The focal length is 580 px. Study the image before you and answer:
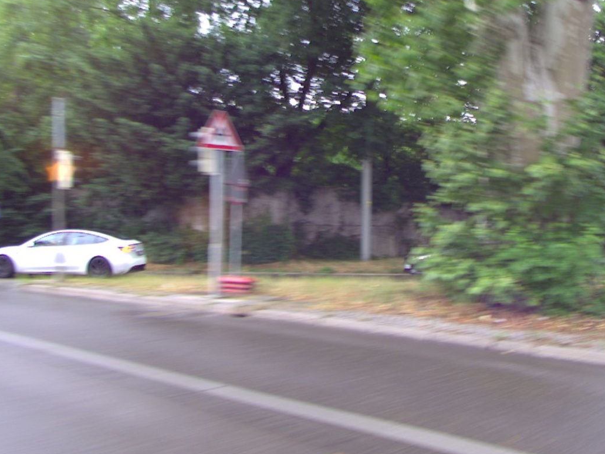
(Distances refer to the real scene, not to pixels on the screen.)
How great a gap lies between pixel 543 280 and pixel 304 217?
1461 centimetres

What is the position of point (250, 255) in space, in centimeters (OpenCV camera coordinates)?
(-181, 97, 2060)

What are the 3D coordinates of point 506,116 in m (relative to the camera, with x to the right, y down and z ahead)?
(3.04, -1.58, 8.61)

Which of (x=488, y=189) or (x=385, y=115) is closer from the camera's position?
(x=488, y=189)

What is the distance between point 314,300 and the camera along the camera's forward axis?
1042 cm

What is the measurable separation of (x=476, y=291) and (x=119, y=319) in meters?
5.61

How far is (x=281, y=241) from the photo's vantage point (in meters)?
20.9

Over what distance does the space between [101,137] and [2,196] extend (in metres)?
8.17

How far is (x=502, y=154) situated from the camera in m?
9.11

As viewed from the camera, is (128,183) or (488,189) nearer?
(488,189)

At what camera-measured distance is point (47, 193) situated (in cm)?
2331

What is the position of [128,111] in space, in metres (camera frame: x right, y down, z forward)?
(-5.82, -3.70, 19.56)

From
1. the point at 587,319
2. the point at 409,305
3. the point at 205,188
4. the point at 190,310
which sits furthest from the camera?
the point at 205,188

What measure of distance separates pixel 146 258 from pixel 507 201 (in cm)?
1168

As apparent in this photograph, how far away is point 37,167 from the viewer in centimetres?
2494

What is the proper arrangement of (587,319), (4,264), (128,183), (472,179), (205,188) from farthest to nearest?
(128,183), (205,188), (4,264), (472,179), (587,319)

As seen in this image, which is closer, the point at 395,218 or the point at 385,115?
the point at 385,115

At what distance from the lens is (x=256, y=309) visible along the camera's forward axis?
9768mm

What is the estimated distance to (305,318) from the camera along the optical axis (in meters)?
9.10

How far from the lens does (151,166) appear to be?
770 inches

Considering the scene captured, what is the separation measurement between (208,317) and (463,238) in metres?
4.27

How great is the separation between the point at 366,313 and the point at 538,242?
115 inches

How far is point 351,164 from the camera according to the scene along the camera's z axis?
1031 inches
